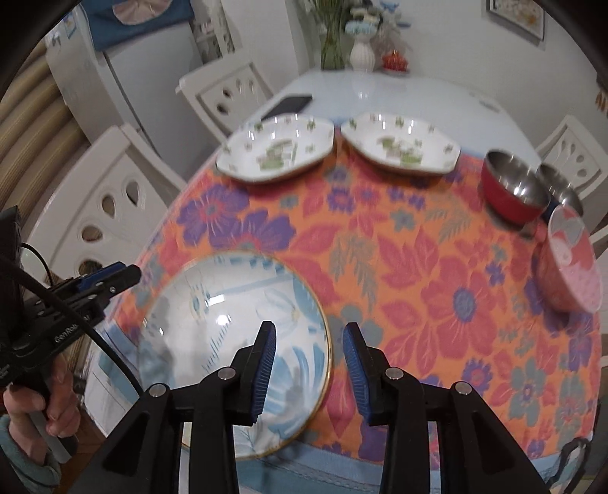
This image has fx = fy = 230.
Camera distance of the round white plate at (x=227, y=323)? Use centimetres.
22.2 centimetres
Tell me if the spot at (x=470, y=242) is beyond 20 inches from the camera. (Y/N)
N
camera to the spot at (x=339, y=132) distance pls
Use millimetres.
370 millimetres
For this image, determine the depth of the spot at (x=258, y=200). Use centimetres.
30.5 centimetres
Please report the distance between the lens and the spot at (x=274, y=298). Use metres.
0.220 metres
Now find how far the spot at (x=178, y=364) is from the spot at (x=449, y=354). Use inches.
10.6 inches
